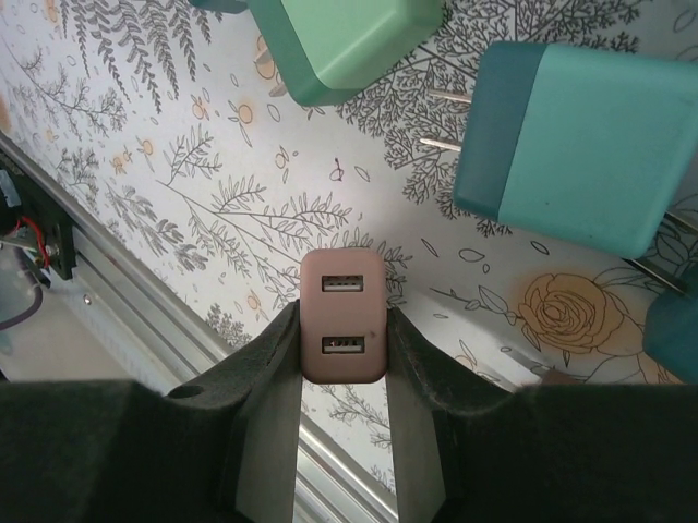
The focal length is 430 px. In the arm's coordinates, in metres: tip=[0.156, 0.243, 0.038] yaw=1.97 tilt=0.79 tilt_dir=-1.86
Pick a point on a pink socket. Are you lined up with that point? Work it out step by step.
Pink socket: at (343, 280)
Where the gripper would land if lowered vertically: (389, 287)
Gap right in the image ≈ 0.008 m (as if seen from straight overhead; perspective puts the point's pixel left of the landing spot)
Gap up in the image ≈ 0.021 m
Image right, in the arm's axes = (cos(yaw), sin(yaw)) = (cos(1.97), sin(1.97)) = (-0.389, 0.921)
Image up, in the arm's axes = (-sin(yaw), cos(yaw)) = (-0.921, -0.389)
Move = gap right × image right + gap up × image up = 0.008 × (-0.389, 0.921) + 0.021 × (-0.921, -0.389) = (-0.022, -0.001) m
New position = tip + move = (0.156, 0.243) + (-0.022, -0.001) = (0.134, 0.242) m
Distance to move = √((-0.022)² + (-0.001)²) = 0.022 m
Lined up (within 0.02 m)? 0.022 ≥ 0.02, so no
